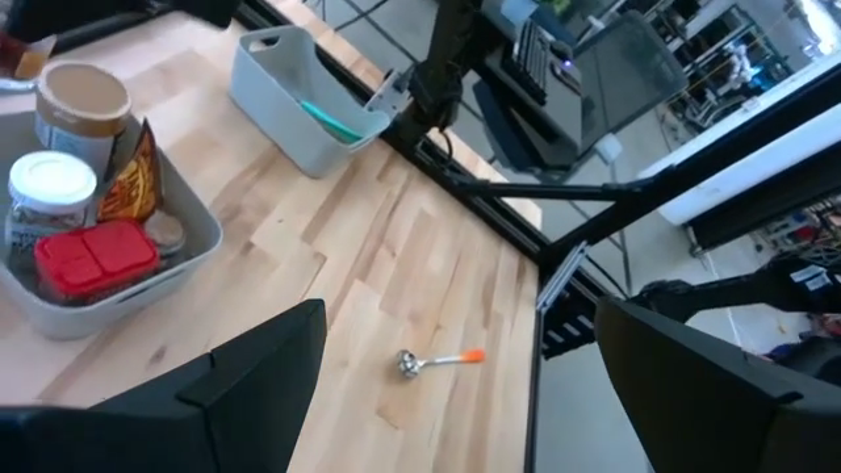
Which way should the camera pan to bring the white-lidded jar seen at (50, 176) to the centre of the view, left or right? Left
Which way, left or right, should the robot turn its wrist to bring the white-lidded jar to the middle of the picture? Left
